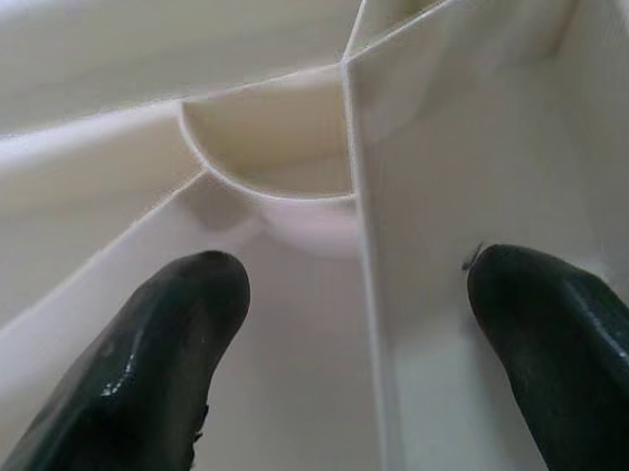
how far away is pixel <184, 404> from pixel <456, 321>
(Unit: centimeters) 6.1 cm
Can you tell if pixel <456, 321> is more than 17 cm away from the camera? (yes/no) no
what is distance of pixel <188, 296> to the camera
(Unit: centimeters) 7.4 cm
Is it pixel <476, 428> or pixel <548, 459> that's closer to the camera? pixel <548, 459>
Depth estimate for pixel <110, 330>, please. (Unit: centimeters) 6.7 cm
How do pixel <484, 443> and pixel <184, 404> compare, which is closer to the camera? pixel <184, 404>
Checking: how far is pixel <548, 459> from pixel <476, 428> in centimeters? 2.1 cm
